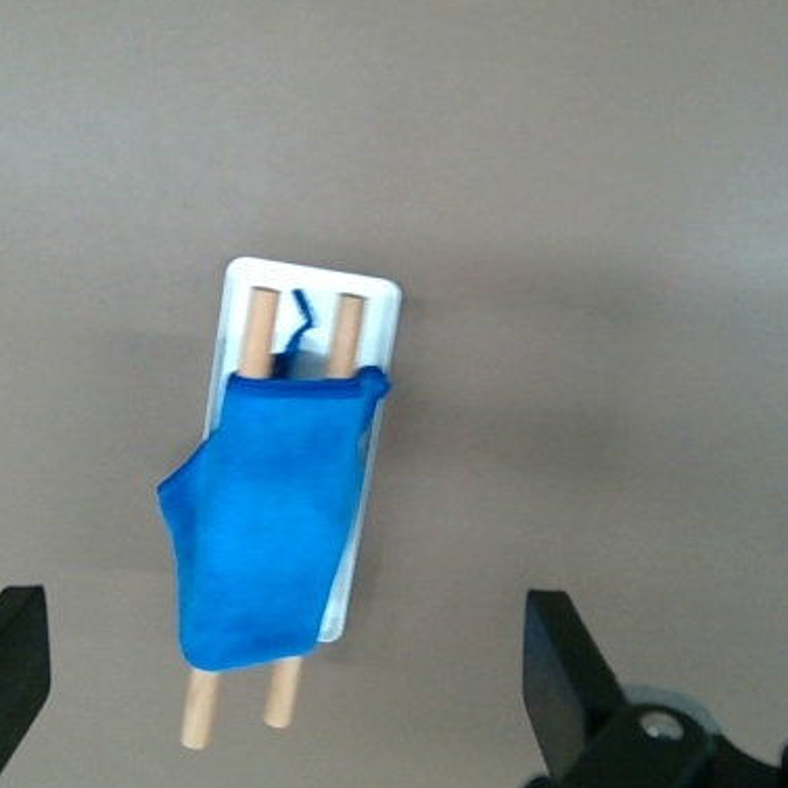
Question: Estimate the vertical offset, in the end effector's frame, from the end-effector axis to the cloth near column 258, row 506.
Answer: 42 millimetres down

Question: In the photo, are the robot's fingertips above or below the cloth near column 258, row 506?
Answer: below

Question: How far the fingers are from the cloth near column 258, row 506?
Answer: 231 millimetres

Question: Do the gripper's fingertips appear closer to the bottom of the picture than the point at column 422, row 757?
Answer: no

